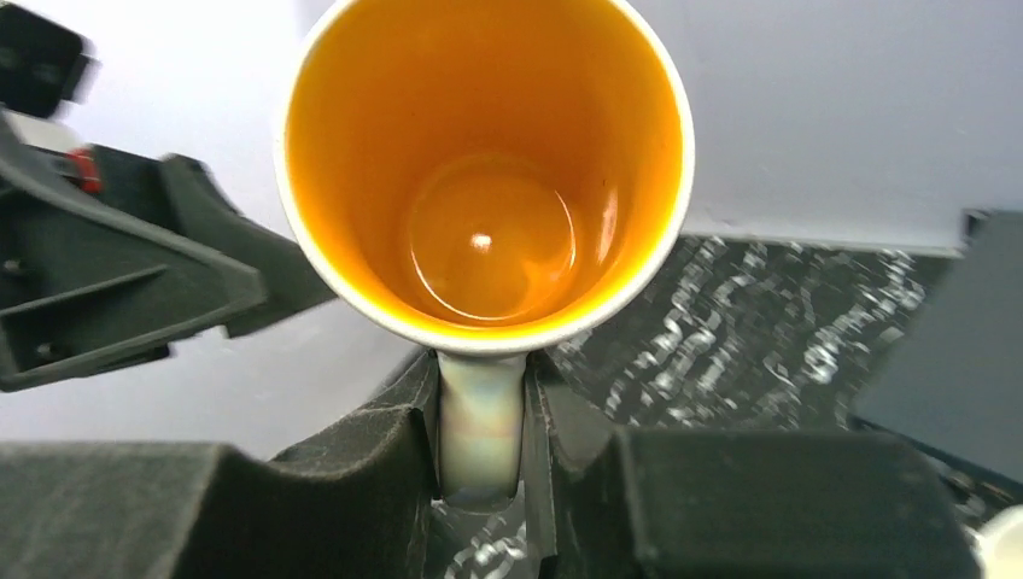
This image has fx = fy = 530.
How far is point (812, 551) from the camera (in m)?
0.029
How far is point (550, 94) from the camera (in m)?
0.134
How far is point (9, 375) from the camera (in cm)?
16.5
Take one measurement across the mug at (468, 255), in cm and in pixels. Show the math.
Actual span ≈ 7.1 cm
Opposite edges: (307, 255), (666, 255)
Span in the image = 666 - 307 = 359 px
